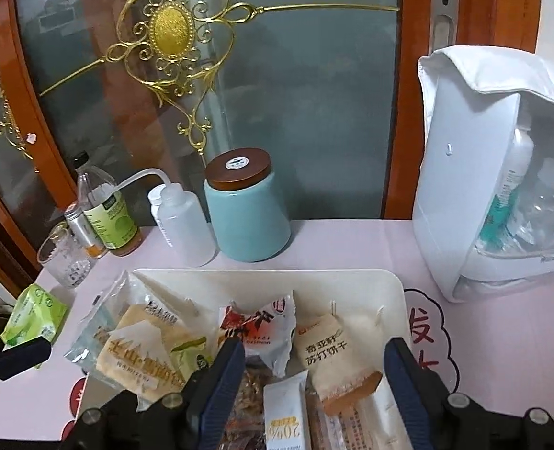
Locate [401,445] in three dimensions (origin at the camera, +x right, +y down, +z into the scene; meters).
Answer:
(0.101, 0.183, 0.176)

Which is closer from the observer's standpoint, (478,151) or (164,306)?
(478,151)

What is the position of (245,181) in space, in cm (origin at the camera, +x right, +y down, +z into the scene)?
(-3.7, -5.2, 34.6)

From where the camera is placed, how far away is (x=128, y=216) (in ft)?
1.526

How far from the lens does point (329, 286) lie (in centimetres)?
29.8

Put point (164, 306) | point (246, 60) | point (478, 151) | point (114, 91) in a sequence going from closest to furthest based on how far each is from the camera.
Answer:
point (478, 151)
point (164, 306)
point (246, 60)
point (114, 91)

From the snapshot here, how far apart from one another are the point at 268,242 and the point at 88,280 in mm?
352

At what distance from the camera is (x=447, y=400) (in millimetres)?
62

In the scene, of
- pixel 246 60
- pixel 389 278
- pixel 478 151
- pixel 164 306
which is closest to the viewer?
pixel 478 151

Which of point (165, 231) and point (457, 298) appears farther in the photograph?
point (165, 231)

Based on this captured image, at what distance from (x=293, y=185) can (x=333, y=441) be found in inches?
15.18

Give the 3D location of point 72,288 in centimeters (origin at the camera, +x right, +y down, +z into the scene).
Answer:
(-39.4, 10.1, 44.7)

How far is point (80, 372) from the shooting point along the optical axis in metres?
0.320

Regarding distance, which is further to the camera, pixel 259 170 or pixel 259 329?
pixel 259 170

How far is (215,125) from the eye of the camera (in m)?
0.425

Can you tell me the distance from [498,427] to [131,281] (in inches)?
14.32

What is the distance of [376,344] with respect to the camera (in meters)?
0.299

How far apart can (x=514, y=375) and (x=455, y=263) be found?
0.546ft

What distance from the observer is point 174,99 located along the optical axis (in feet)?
1.293

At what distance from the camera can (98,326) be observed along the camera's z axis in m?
0.255

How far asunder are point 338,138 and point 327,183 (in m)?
0.085

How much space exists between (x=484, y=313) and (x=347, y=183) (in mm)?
295

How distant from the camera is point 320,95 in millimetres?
379
